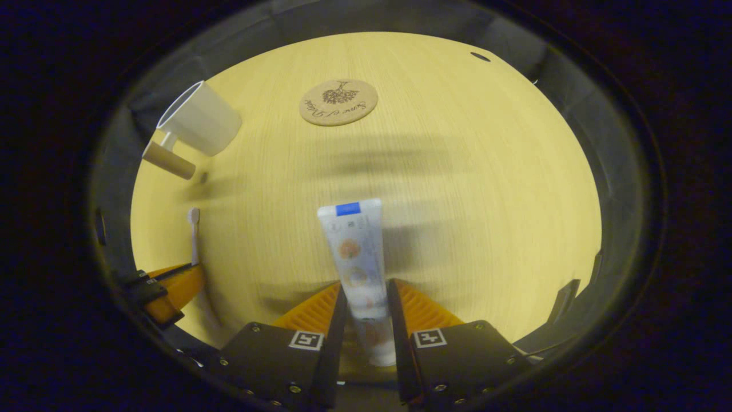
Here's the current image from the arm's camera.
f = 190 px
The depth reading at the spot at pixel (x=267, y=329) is 64mm.
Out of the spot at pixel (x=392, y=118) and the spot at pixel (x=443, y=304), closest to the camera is the spot at pixel (x=443, y=304).
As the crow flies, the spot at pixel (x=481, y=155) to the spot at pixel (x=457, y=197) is 67mm.
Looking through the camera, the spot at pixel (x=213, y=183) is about 164mm away.
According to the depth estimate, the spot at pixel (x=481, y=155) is 162mm from the camera.
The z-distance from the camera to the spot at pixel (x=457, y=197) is 156mm.
